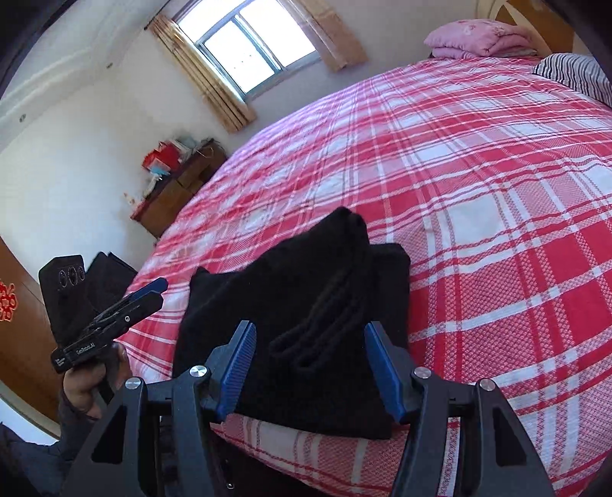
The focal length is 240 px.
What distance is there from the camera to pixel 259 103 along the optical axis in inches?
78.39

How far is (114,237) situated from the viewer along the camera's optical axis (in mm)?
1760

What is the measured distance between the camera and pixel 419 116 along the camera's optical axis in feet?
1.162

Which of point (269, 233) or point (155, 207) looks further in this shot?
point (155, 207)

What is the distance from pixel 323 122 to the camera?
0.664 metres

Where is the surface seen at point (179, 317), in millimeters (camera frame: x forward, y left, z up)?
(365, 229, -95)

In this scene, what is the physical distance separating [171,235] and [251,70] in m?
2.154

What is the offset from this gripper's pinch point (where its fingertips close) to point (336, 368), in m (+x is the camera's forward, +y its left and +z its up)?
(-0.005, -0.015, -0.024)

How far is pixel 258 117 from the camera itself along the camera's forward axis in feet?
6.965

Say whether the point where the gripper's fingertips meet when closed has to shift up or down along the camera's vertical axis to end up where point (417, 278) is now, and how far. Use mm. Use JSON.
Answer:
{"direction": "up", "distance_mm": 25}

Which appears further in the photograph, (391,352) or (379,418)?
(379,418)

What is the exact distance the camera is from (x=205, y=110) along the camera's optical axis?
2085 mm

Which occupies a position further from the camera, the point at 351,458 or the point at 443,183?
the point at 443,183

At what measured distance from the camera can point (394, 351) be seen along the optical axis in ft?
0.292

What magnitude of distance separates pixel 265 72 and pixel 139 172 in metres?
1.755

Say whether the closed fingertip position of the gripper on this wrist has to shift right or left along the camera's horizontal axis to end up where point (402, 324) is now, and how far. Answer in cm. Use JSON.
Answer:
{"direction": "right", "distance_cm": 5.7}

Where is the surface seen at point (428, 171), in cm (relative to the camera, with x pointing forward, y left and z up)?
(23.5, -14.1, 10.8)

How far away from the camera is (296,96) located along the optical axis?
73.98 inches

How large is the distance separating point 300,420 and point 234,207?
0.498 m

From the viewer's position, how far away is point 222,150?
243.9 centimetres

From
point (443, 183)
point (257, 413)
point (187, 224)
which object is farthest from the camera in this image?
point (187, 224)

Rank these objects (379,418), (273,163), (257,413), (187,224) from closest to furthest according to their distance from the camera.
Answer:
(379,418)
(257,413)
(273,163)
(187,224)

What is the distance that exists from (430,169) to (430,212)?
8.6cm

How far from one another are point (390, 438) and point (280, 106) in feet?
8.410

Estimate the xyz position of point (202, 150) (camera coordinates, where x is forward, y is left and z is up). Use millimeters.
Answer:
(2201, 1167, 1244)

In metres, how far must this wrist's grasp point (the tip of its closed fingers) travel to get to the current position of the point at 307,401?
0.051

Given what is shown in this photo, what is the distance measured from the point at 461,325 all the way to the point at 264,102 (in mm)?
2579
